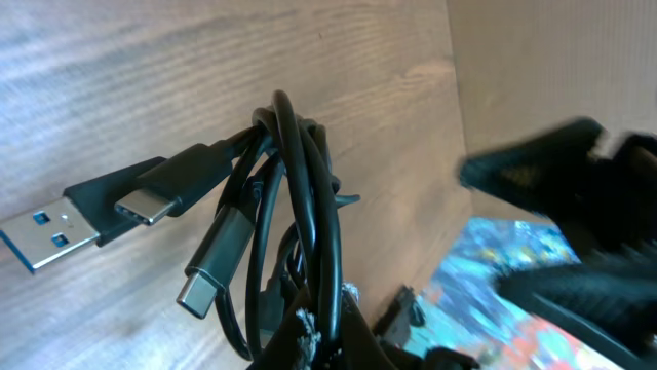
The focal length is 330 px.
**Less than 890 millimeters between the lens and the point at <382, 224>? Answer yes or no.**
yes

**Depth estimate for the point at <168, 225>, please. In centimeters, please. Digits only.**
29.7

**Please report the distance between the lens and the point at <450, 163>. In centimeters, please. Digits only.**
78.6

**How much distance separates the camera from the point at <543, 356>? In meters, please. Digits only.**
0.970

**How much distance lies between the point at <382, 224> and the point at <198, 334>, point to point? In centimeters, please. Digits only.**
33.7

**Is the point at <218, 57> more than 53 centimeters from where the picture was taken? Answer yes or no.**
no

